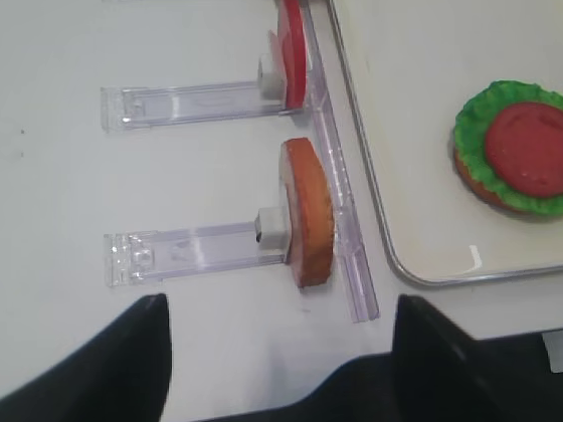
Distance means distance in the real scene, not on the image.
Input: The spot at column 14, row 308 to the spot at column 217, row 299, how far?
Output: 5.3 in
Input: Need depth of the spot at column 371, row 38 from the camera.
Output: 17.4 in
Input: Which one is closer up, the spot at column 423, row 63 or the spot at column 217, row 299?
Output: the spot at column 217, row 299
